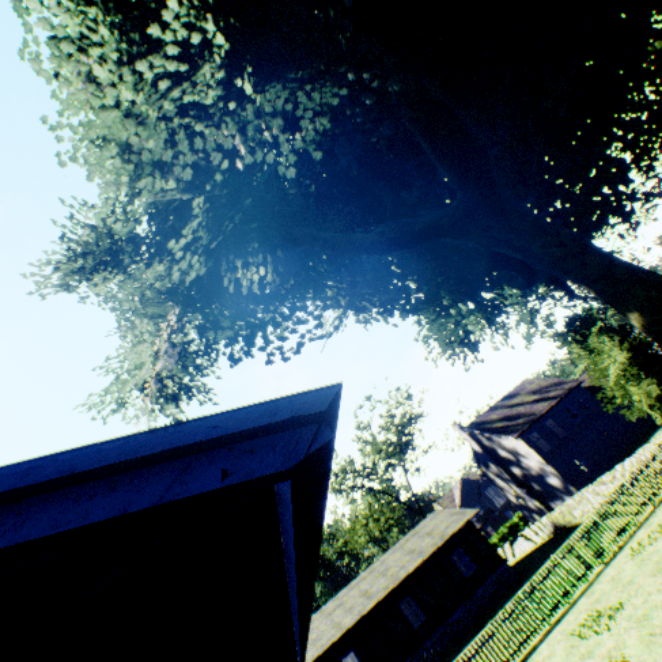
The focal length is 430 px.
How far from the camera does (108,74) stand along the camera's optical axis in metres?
12.3

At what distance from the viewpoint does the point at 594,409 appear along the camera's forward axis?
154ft

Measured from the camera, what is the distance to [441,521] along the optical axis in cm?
3621

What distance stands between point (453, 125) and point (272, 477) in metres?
17.5

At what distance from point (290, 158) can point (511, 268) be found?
18846mm

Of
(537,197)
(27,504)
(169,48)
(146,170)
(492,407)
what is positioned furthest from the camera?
(492,407)

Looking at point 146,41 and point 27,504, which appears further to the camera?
point 146,41

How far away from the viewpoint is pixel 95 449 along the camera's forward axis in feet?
4.35

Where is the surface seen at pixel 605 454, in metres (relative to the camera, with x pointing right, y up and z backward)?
(25.60, -11.45, -43.96)

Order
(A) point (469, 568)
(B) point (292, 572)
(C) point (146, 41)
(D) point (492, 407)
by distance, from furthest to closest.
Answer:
(D) point (492, 407), (A) point (469, 568), (C) point (146, 41), (B) point (292, 572)

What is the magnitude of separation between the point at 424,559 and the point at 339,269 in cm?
2131

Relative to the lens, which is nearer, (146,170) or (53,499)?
(53,499)

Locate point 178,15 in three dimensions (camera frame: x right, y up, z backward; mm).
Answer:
(-4032, 8359, -10733)

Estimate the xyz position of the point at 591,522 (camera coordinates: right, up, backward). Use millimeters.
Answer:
(11140, -8174, -20286)

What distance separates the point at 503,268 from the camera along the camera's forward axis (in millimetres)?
26612

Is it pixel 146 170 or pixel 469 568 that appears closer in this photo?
pixel 146 170

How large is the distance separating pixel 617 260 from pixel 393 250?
8.97m

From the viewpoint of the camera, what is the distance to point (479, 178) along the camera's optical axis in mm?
17659

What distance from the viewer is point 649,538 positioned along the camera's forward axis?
1731 centimetres

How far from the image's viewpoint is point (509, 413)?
48686 millimetres

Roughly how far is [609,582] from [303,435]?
65.1 ft

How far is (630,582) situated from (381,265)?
16216 mm

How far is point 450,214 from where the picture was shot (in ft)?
67.5
